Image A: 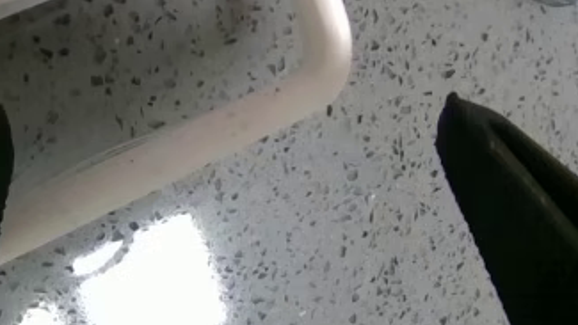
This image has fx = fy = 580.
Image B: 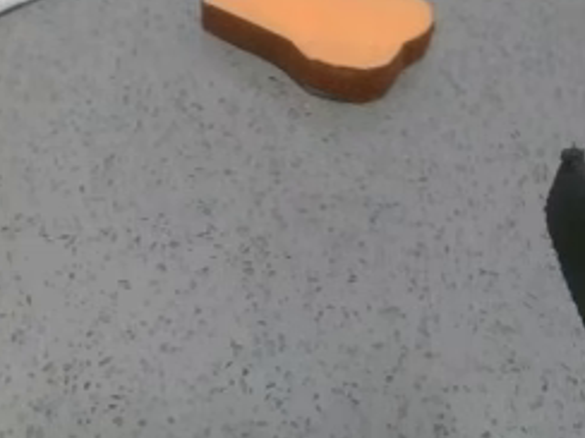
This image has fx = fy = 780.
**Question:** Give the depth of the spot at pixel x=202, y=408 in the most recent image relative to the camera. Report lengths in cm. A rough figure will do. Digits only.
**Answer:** 28

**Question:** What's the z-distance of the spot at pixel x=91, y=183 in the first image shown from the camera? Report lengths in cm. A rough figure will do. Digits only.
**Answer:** 12

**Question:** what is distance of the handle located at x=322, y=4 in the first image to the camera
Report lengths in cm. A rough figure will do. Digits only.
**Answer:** 14

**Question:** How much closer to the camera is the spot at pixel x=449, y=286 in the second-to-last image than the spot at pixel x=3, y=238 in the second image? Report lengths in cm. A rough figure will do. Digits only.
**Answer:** 9

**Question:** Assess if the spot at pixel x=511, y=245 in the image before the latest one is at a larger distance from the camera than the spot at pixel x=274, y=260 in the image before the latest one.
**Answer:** Nope

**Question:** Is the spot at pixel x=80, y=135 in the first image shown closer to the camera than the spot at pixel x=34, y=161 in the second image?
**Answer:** Yep

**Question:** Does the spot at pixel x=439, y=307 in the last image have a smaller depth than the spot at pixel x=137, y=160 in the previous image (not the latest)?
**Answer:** Nope

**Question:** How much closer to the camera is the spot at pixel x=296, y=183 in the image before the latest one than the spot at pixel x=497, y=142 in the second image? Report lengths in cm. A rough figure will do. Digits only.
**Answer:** 21

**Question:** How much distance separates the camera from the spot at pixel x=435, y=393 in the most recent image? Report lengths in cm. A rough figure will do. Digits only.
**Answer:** 30

